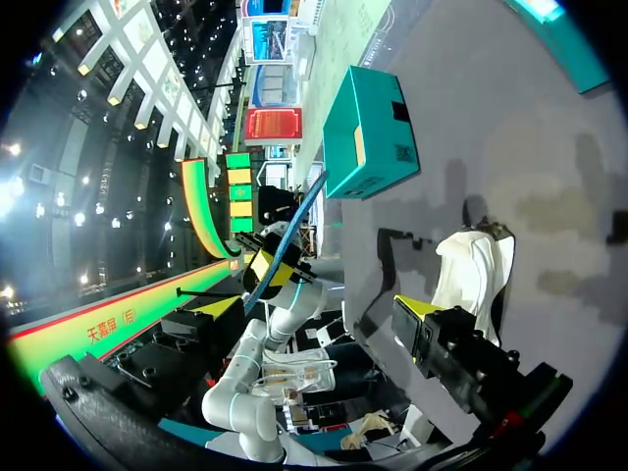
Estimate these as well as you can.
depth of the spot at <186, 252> I'd estimate 703.2 centimeters.
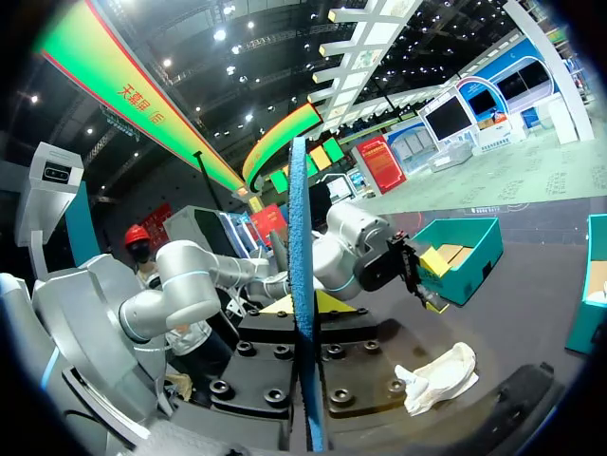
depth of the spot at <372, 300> I'd estimate 77.9 centimeters.
